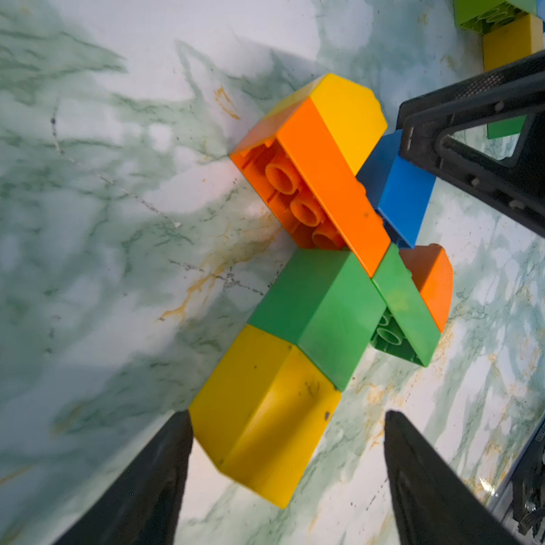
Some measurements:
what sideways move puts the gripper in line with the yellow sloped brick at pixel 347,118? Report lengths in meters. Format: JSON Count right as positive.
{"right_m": 0.024}
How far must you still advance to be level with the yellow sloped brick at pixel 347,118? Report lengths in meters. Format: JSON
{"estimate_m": 0.058}
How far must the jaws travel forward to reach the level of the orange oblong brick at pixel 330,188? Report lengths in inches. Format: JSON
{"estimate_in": 1.7}
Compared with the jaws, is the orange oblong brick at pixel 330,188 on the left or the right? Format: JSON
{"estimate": "right"}
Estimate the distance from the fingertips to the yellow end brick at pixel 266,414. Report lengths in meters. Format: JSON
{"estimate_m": 0.007}
